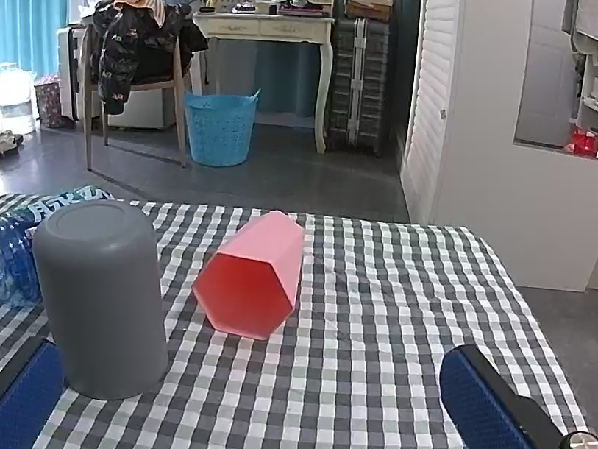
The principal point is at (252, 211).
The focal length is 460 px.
> Compute the position of the pink hexagonal cup relative to the camera in millimetres. Axis convention: x right, y down, z forward.
(-4, 50, 291)
